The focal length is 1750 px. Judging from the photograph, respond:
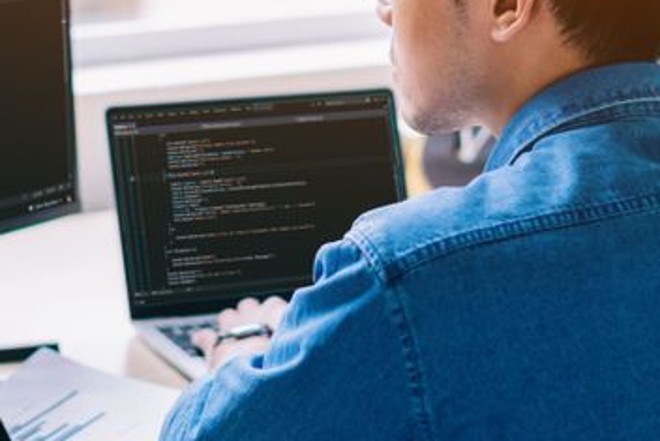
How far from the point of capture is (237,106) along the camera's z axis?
6.57 ft

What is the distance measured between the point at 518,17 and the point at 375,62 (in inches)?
51.1

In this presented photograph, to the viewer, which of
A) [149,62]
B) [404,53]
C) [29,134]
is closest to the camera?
[404,53]

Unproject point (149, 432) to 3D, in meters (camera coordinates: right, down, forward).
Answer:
(-0.18, 0.21, 1.71)

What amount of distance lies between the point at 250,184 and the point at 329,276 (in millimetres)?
675

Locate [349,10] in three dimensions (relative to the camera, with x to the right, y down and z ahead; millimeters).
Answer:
(32, -342, 2851)

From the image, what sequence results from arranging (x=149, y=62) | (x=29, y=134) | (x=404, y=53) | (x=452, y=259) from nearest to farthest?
1. (x=452, y=259)
2. (x=404, y=53)
3. (x=29, y=134)
4. (x=149, y=62)

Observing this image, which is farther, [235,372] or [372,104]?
[372,104]

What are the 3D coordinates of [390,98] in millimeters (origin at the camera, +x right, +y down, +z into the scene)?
(72, -144, 2069)

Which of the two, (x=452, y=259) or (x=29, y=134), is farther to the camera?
(x=29, y=134)

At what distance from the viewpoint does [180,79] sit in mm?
2543

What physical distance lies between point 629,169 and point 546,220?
0.30 ft

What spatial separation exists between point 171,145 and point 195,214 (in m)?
0.08

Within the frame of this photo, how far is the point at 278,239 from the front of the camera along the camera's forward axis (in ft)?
6.62

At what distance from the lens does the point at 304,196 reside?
203 centimetres

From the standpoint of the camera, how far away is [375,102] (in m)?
2.07

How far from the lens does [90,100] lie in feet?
7.97

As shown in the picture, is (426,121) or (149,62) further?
(149,62)

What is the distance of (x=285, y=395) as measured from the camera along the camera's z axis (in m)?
1.33

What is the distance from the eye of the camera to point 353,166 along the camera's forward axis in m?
2.05

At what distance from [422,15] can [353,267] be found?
0.29m

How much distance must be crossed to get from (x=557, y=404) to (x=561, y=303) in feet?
0.24

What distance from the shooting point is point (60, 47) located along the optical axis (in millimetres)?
1904
